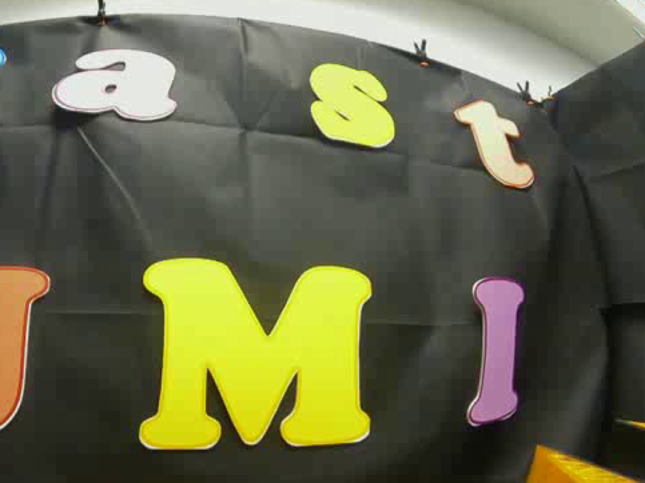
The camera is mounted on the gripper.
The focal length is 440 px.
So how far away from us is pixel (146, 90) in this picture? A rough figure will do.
Its depth is about 68 cm.
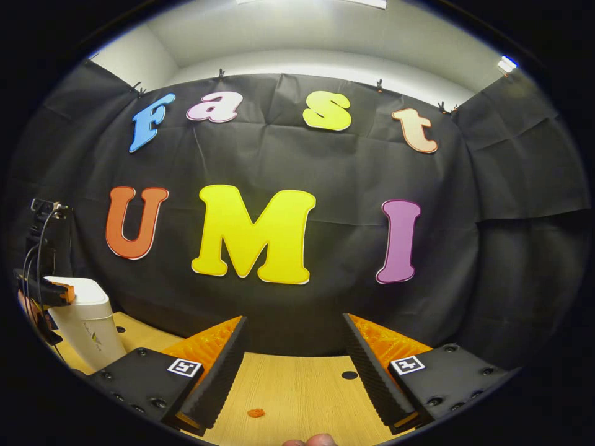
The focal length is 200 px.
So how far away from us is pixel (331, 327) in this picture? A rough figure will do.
Its depth is about 55 cm.
